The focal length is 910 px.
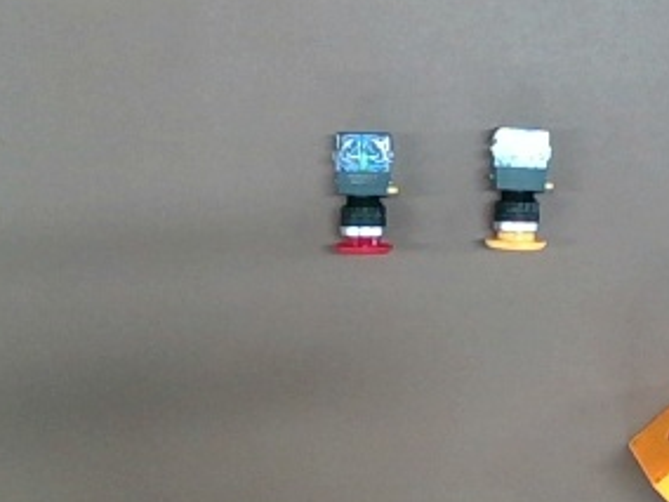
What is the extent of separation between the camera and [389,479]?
630mm

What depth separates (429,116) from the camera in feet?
1.92

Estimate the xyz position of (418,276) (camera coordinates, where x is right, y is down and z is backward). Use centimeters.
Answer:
(5.7, 1.7, -60.5)

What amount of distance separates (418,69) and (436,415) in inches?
9.14

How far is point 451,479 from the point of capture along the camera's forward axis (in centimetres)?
62.6

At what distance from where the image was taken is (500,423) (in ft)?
2.02

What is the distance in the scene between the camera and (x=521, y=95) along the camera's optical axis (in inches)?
22.78

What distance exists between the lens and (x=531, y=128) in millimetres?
581

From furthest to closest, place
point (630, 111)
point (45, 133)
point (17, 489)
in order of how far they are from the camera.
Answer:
point (17, 489) → point (45, 133) → point (630, 111)

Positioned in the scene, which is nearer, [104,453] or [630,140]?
[630,140]

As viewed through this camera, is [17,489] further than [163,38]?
Yes

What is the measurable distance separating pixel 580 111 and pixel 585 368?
172 millimetres

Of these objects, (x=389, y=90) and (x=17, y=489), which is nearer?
(x=389, y=90)

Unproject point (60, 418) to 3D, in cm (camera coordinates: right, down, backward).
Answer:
(-18.6, 11.5, -64.5)

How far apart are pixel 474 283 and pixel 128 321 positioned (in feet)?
0.77

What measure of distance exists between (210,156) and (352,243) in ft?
0.36

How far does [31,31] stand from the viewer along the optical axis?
0.60 metres

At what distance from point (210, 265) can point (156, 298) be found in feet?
0.14

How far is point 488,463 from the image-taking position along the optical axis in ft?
2.04

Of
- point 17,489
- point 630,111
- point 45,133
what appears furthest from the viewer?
point 17,489

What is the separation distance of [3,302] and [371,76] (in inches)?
11.36

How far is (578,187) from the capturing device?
584 millimetres

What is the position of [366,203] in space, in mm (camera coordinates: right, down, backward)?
(21, -30, -579)
